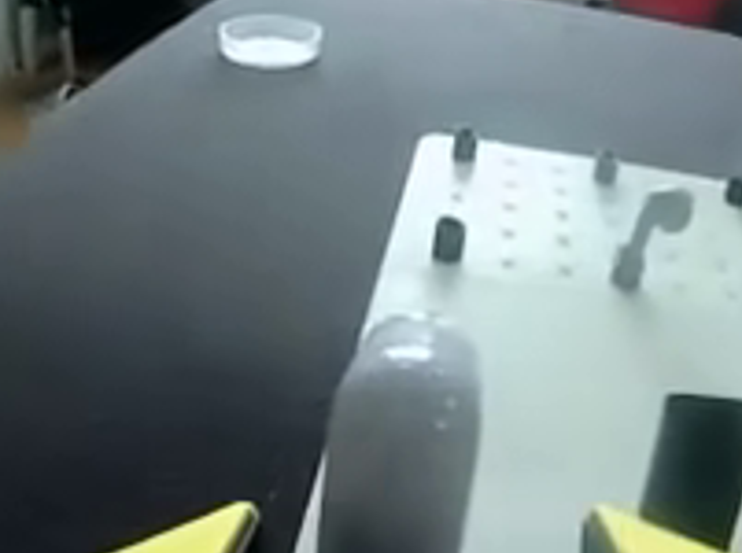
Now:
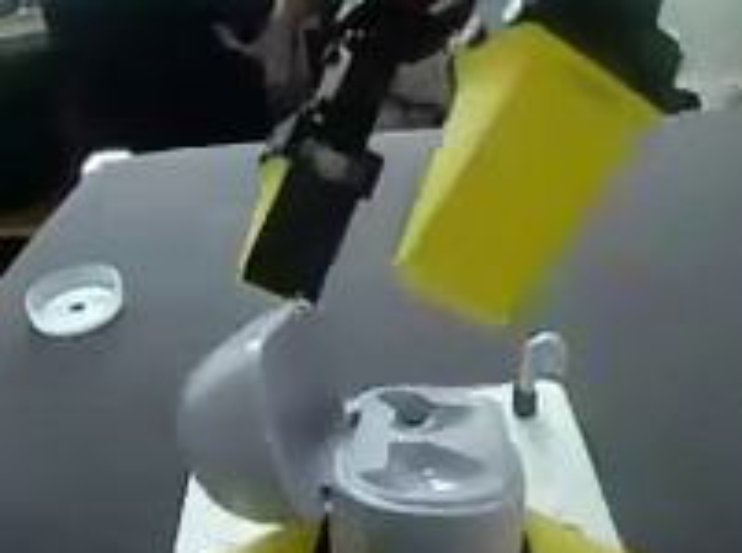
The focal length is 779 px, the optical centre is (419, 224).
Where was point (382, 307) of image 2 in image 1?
[574, 111]
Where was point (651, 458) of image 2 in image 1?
out of view
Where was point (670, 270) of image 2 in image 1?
out of view
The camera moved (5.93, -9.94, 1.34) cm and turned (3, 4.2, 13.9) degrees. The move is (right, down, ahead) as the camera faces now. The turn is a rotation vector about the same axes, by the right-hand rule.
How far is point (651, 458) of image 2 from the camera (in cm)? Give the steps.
Same point in image 1: out of view, so can't triangulate
Depth ≈ 29.1 cm
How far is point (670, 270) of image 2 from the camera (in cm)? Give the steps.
Same point in image 1: out of view, so can't triangulate
Depth ≈ 42.2 cm
